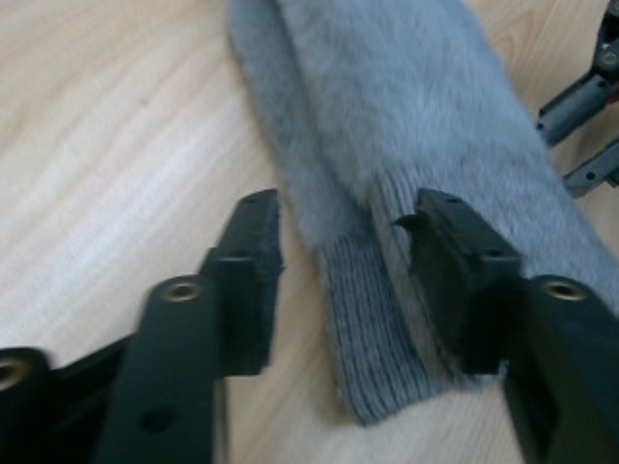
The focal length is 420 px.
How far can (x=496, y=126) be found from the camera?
6.51 inches

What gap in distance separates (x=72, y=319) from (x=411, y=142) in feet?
0.447

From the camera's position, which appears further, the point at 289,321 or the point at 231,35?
the point at 231,35

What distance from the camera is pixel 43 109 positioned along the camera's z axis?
0.571 ft

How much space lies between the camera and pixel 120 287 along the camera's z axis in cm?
15.1

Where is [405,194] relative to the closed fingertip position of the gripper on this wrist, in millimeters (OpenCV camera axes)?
(21, -15, 34)

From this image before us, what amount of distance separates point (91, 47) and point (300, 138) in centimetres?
10.5

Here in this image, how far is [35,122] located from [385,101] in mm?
141

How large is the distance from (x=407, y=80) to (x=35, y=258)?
156mm

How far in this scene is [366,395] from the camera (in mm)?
141

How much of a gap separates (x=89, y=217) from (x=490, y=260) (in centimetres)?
14.3

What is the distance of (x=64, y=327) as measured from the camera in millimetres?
142

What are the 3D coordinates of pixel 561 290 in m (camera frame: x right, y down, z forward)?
(0.044, 0.010, 0.071)

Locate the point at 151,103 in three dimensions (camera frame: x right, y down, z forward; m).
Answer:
(-0.070, -0.057, 0.187)

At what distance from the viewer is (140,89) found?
189mm

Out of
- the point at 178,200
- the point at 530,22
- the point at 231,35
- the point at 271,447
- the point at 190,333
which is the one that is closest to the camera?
the point at 190,333

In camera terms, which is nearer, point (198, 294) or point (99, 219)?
point (198, 294)

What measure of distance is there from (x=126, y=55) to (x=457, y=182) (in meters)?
0.159

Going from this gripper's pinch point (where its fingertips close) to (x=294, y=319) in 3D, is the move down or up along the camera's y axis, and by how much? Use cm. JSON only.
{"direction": "down", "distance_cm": 3.2}

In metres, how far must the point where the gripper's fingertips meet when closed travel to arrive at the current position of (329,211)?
0.063

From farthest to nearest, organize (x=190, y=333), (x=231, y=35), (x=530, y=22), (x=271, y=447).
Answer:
1. (x=530, y=22)
2. (x=231, y=35)
3. (x=271, y=447)
4. (x=190, y=333)

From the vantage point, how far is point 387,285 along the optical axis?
0.505ft

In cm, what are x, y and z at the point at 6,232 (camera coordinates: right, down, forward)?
(-10.7, 0.0, 15.0)

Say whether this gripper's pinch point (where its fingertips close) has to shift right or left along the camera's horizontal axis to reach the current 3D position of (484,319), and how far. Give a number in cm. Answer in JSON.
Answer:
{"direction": "right", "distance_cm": 2.0}

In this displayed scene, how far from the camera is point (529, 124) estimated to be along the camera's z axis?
17.0 centimetres

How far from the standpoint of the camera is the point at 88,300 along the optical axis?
147 mm
